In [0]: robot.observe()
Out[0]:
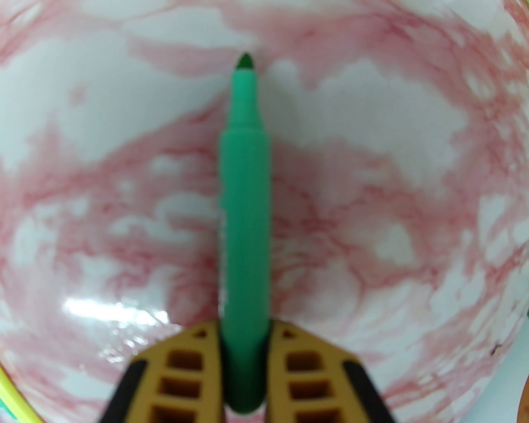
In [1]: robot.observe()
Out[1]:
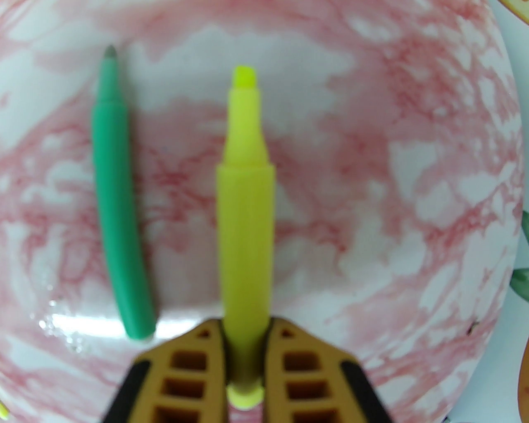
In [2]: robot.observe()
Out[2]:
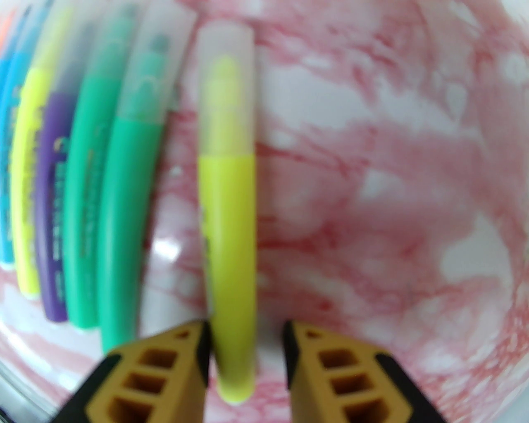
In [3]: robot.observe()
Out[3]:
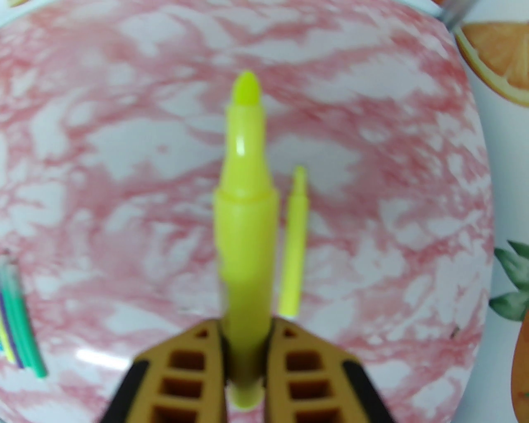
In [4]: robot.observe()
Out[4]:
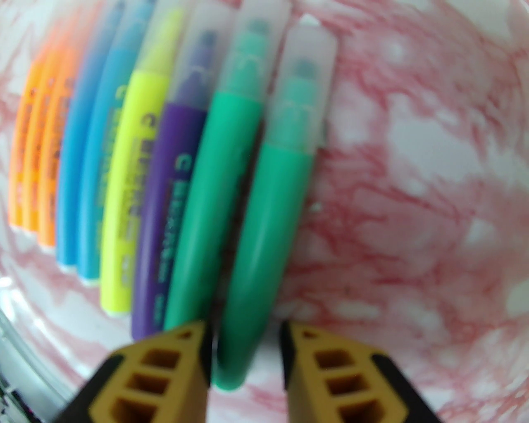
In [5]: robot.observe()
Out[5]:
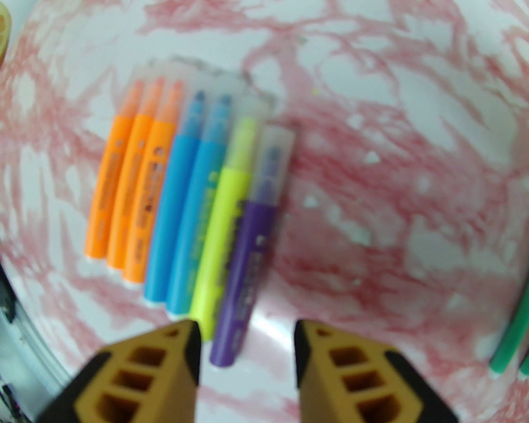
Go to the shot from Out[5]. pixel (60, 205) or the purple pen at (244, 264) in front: the purple pen at (244, 264)
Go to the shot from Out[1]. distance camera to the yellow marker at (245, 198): 0.071 metres
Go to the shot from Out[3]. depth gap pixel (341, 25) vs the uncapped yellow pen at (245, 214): 0.188 metres
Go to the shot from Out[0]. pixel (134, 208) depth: 0.091 metres
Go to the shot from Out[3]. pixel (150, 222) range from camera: 0.214 metres
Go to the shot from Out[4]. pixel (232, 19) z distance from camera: 0.077 metres
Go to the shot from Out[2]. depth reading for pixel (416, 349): 0.092 metres
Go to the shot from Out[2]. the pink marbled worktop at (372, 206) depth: 0.080 metres
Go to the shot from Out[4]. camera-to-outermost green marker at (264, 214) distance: 0.074 metres
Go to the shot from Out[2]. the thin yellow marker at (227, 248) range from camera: 0.070 metres
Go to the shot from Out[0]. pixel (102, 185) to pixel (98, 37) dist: 0.058 metres
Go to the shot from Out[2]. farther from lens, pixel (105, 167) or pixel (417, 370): pixel (417, 370)
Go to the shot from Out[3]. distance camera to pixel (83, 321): 0.197 metres
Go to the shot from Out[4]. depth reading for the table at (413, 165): 0.073 metres
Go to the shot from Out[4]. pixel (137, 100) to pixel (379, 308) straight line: 0.106 metres
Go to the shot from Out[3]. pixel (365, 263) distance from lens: 0.217 metres
